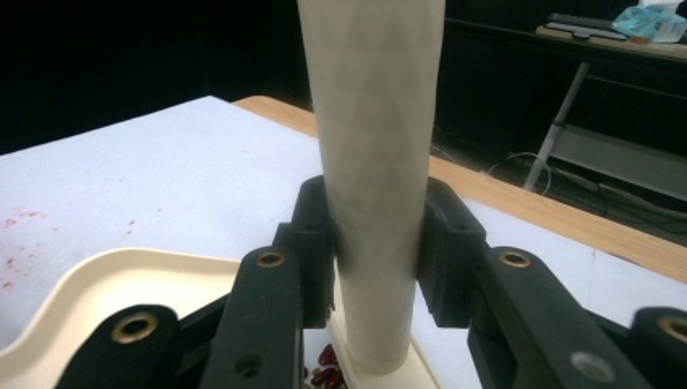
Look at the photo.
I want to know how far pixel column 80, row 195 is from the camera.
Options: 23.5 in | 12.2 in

12.2 in

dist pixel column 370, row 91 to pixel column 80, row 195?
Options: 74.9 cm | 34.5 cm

34.5 cm

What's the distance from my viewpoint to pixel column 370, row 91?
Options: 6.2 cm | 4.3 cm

6.2 cm

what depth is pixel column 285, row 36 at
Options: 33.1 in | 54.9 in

54.9 in

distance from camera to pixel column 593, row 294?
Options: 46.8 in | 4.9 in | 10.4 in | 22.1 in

10.4 in

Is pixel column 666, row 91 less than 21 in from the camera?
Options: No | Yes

No

